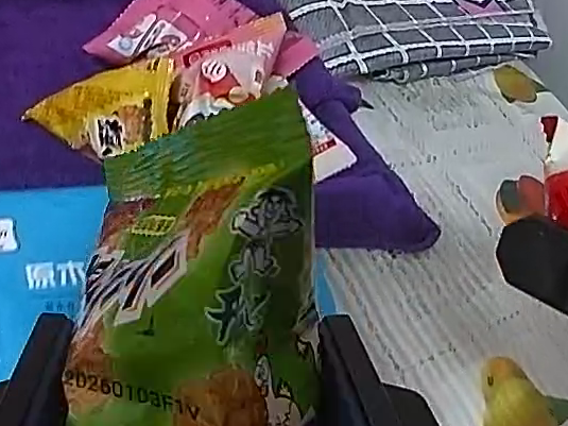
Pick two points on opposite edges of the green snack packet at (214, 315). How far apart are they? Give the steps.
True span ≈ 3.9 cm
Edges: (77, 325), (316, 309)
Apparent span = √((316 − 77)² + (325 − 309)²) = 240 px
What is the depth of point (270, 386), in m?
0.094
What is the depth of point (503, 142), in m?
0.457
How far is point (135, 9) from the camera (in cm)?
36.0
